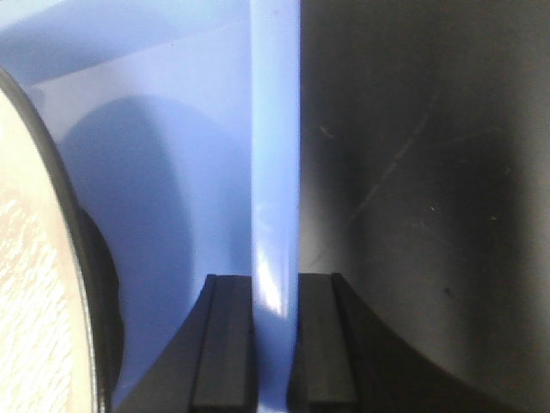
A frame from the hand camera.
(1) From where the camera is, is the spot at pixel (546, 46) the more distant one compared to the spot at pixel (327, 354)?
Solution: yes
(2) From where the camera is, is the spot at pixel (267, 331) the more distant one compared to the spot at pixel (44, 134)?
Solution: no
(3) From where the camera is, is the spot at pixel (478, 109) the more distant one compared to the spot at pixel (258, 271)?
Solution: yes
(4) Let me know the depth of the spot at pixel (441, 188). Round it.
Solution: Around 11 in.
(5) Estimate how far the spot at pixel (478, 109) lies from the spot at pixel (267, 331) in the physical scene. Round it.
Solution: About 10 in.
